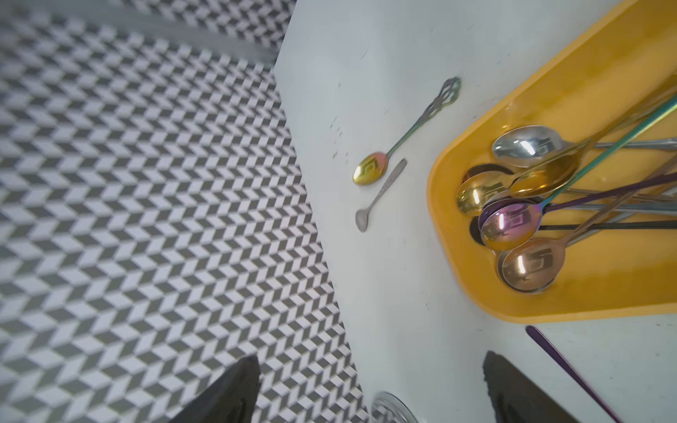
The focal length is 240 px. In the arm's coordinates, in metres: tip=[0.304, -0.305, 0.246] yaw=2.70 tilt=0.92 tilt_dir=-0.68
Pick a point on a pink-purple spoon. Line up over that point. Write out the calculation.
Pink-purple spoon: pixel (511, 227)
Spot straight below the gripper: (538, 244)
Error right in the image ~ -0.019 m
Error up in the image ~ 0.013 m
Image right, in the arm's axes = (cos(yaw), sin(yaw)) = (cos(2.70), sin(2.70)) = (-0.904, 0.427)
Image up, in the arm's axes = (-sin(yaw), cos(yaw)) = (-0.427, -0.904)
Move = error right * image right + error up * image up = -0.019 * (-0.904, 0.427) + 0.013 * (-0.427, -0.904) = (0.012, -0.020) m
Target = tip + move = (0.304, -0.305) + (0.012, -0.020) = (0.316, -0.325) m
Distance to move = sqrt(0.012**2 + (-0.020)**2) = 0.023 m
Lined up before moving (within 0.02 m)? 0.023 >= 0.02, so no
